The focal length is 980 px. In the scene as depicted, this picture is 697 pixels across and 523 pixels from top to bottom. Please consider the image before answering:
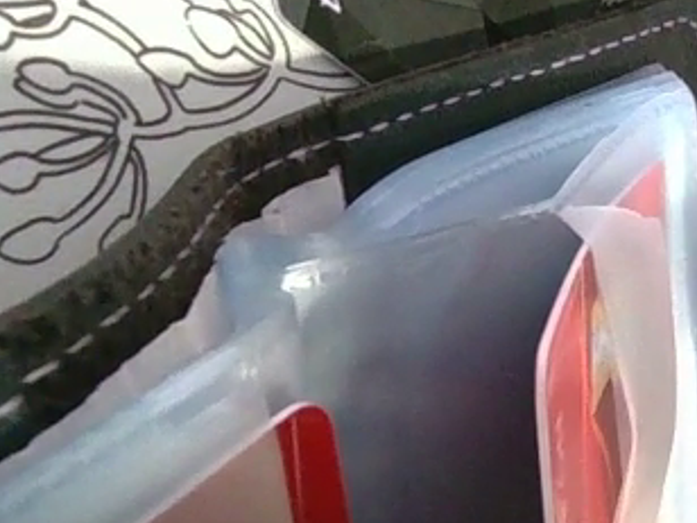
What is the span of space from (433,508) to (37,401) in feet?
0.114

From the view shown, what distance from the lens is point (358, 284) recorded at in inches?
3.23

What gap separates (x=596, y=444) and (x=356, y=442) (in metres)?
0.026

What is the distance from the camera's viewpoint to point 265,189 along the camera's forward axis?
82 mm

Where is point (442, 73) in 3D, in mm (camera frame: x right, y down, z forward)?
(9, -18, 93)

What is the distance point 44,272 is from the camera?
3.00 inches

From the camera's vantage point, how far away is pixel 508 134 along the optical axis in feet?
0.315

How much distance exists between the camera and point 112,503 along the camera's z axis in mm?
72

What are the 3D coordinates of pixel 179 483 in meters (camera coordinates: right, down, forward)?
(-0.012, 0.016, 0.075)

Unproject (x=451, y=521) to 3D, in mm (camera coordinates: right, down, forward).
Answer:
(9, 23, 88)

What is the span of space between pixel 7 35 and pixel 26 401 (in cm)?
2.5

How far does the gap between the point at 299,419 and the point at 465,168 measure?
0.028 m

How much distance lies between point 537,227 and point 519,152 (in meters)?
0.011

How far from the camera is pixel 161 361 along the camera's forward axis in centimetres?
7.6

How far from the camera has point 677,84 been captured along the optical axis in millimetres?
106

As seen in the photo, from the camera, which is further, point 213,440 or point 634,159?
point 634,159

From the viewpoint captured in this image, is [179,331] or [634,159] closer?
[179,331]

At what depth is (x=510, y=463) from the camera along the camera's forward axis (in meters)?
0.088

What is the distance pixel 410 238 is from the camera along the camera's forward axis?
84 millimetres

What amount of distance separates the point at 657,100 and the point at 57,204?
6.2 cm
